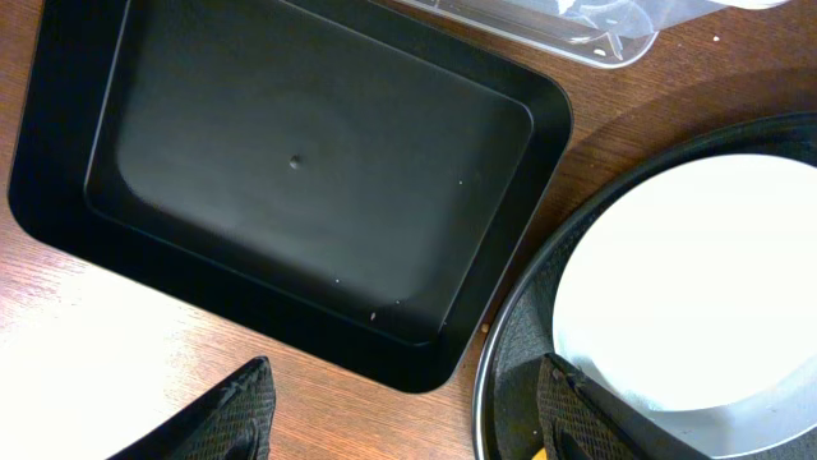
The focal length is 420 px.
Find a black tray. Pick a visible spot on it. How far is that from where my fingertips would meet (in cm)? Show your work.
Where the fingertips would meet: pixel (405, 378), depth ≈ 9.5 cm
Black tray: pixel (287, 155), depth ≈ 25.5 cm
Forward = object depth - fingertip depth = 25.5 - 9.5 = 16.0 cm
Right of the fingertips ≈ -7.4 cm
Down from the fingertips ≈ -8.0 cm
Straight-line distance = sqrt(forward^2 + right^2 + down^2) = sqrt(16.0^2 + (-7.4)^2 + (-8.0)^2) = 19.4 cm
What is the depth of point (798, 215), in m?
0.241
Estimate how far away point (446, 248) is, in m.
0.261
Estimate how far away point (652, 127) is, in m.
0.241
